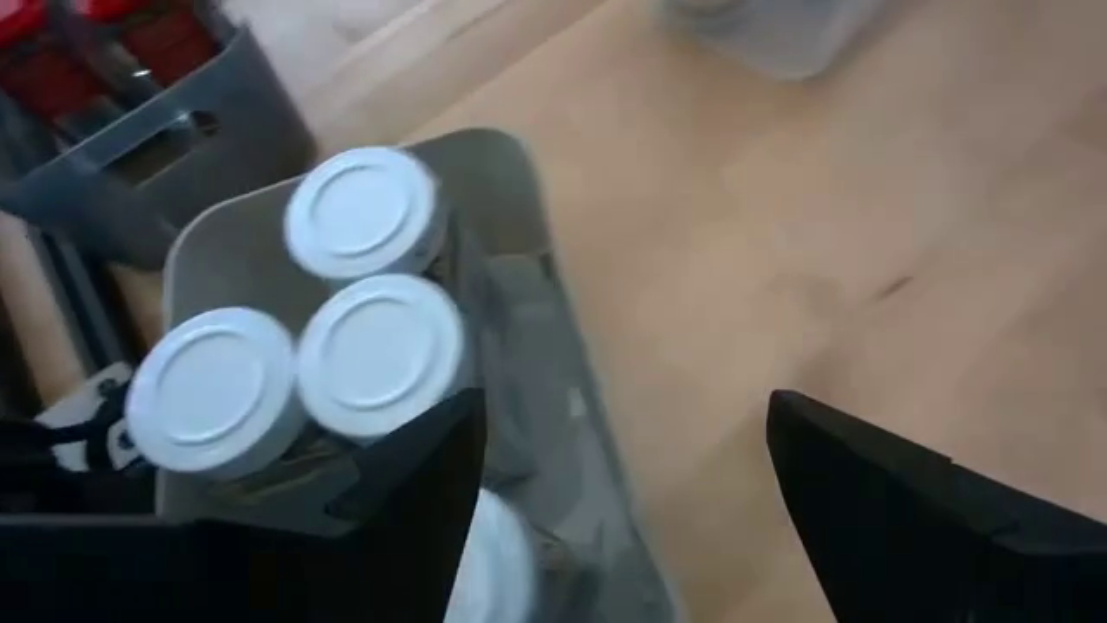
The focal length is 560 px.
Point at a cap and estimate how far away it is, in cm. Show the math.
Pixel: (217, 417)
Endpoints: (126, 409), (293, 382)
Apparent span = √((293 - 126)² + (409 - 382)²) = 169 px
True span ≈ 4.4 cm
Distance = focal length · true span / apparent span = 560 · 4.4 / 169 = 14.6 cm
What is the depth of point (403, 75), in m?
0.35
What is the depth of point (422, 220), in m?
0.16
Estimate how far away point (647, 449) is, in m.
0.24
